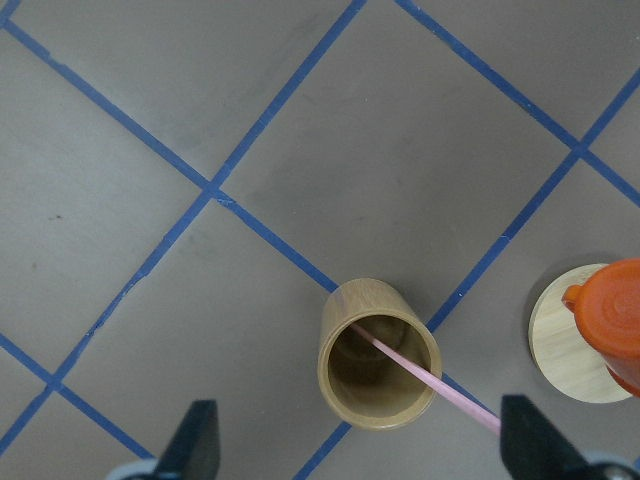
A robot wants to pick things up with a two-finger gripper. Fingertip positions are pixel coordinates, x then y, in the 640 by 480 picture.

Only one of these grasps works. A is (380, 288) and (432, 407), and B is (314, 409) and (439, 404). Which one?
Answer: A

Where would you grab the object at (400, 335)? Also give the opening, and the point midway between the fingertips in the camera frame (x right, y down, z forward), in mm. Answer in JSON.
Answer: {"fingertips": [[312, 336], [439, 334]], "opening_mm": 90, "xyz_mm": [35, 70, 328]}

